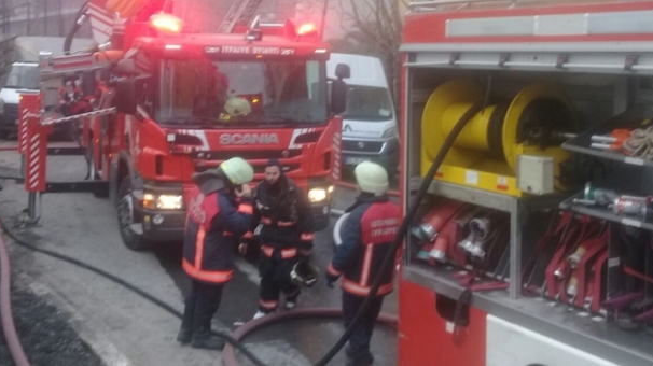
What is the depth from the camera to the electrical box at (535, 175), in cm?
466.8
